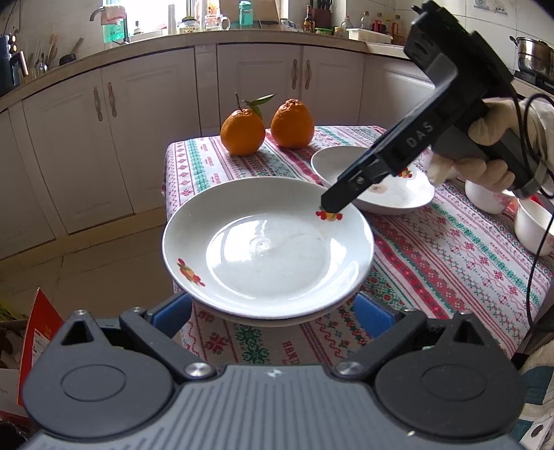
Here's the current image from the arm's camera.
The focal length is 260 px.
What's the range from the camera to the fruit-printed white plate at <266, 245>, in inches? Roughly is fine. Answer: 9 inches
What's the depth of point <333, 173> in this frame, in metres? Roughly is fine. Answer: 0.37 metres
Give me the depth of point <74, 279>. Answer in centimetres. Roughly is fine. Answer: 89 centimetres
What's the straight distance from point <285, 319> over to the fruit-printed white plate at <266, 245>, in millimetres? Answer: 104 millimetres
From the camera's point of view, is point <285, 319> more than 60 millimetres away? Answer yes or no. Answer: yes
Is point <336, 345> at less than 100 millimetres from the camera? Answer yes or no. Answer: no
